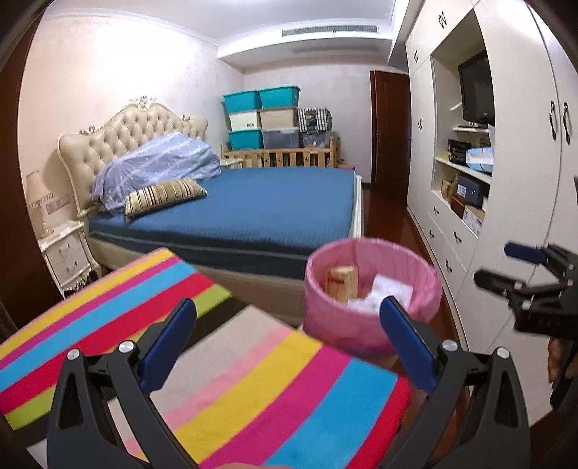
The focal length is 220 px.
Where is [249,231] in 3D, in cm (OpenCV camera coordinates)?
(-15.1, -1.5, 85.8)

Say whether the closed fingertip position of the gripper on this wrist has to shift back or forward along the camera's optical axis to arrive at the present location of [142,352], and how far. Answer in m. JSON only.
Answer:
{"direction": "back", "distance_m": 0.069}

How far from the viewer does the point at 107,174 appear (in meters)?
1.161

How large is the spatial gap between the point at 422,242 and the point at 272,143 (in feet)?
7.829

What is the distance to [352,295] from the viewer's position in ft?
1.327

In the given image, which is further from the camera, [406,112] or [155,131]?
[406,112]

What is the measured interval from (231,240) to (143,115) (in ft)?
6.362

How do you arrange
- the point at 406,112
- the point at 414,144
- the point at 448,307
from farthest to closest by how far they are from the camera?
the point at 406,112 > the point at 414,144 > the point at 448,307

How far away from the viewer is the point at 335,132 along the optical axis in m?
3.460

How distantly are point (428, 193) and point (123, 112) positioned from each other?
293.6cm

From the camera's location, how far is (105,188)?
1.167 meters

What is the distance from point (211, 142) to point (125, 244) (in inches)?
90.27

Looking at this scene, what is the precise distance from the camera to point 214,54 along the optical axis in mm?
2541

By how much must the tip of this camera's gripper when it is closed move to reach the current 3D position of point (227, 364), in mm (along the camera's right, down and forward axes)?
(-73, 119, 95)

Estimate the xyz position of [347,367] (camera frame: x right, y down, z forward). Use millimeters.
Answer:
(68, 153, 219)

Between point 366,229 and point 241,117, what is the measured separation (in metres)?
2.449

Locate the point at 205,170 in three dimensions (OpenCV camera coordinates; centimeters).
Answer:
(-78.2, -60.8, 193.6)

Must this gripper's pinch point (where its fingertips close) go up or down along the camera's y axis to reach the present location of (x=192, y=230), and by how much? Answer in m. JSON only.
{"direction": "up", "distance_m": 0.055}

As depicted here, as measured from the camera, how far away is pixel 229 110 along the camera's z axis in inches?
118.06

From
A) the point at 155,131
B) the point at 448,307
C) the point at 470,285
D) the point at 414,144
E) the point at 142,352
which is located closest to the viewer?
the point at 142,352

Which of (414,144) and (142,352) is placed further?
(414,144)

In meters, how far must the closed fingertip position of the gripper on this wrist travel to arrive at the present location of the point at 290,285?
0.723

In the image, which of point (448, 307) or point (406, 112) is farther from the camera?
point (406, 112)

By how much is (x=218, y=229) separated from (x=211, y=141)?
2571 millimetres

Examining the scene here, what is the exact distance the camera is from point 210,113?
9.138ft

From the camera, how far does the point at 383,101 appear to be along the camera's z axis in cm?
280.6

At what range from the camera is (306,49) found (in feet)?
8.611
